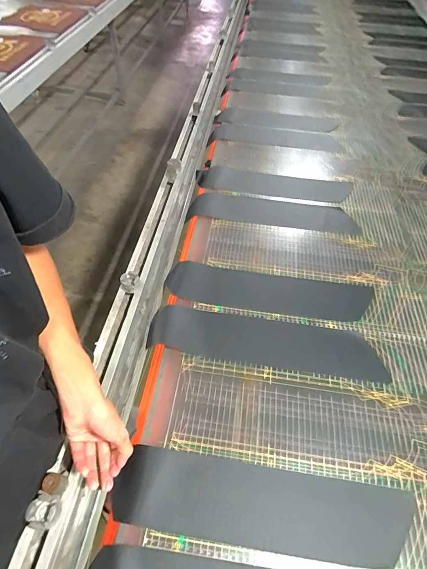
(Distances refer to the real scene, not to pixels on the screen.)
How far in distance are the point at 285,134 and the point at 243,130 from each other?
151 mm

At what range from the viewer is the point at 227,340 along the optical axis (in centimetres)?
72.2

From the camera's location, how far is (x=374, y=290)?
0.74 m

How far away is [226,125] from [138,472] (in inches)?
45.18

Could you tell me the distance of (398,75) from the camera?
5.555 ft

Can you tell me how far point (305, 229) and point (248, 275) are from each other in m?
0.22

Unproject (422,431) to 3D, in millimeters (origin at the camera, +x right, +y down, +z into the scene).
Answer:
(365, 258, 559)

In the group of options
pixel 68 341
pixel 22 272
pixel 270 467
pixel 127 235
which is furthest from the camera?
pixel 127 235

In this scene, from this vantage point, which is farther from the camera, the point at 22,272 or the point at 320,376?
the point at 320,376

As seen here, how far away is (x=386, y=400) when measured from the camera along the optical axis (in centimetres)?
58.7

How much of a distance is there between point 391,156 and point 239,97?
66.9 centimetres

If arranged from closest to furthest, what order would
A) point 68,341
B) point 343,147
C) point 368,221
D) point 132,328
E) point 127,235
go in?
point 68,341 → point 132,328 → point 368,221 → point 343,147 → point 127,235

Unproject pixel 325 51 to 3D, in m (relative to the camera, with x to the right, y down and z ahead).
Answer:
(0.618, -1.291, 1.767)

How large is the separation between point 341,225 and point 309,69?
45.86 inches

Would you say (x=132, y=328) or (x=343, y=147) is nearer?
(x=132, y=328)

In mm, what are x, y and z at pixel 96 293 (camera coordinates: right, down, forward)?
(-606, 48, 1656)

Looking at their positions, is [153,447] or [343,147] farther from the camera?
[343,147]

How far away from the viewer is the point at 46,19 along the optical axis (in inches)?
67.59

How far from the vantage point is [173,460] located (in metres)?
0.51

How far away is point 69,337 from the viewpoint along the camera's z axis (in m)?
0.42

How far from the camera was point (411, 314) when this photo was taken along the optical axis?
2.314 feet

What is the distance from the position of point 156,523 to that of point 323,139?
1.21 meters

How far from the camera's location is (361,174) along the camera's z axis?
3.389ft
